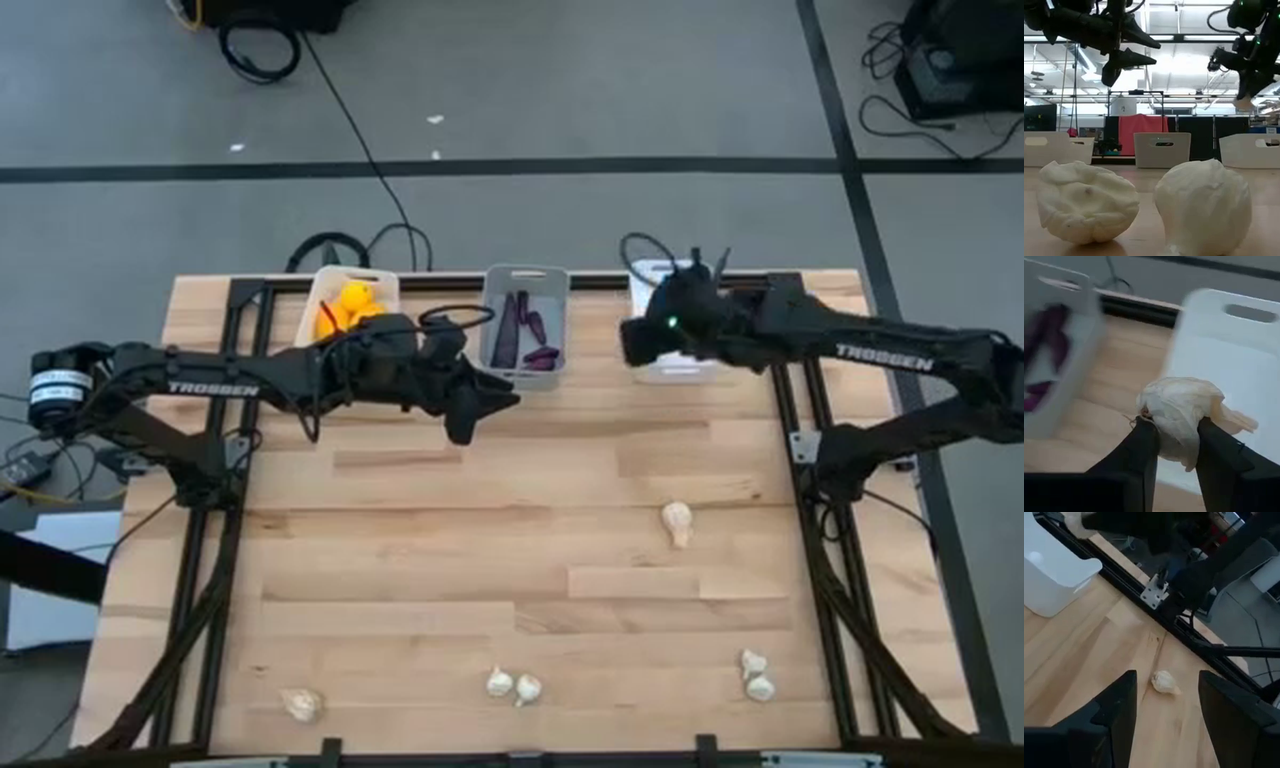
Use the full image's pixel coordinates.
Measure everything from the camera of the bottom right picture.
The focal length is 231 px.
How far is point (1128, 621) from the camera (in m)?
0.51
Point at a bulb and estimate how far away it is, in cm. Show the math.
Position in the image: (1164, 682)
Edge pixels: (1157, 670), (1169, 693)
Size in the image = sqrt((1169 - 1157)^2 + (693 - 670)^2) = 26 px
Actual size ≈ 4.8 cm
Depth = focal length * actual size / size in the image = 231 * 4.8 / 26 = 42.6 cm
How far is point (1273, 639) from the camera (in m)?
4.33
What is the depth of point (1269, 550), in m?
1.53
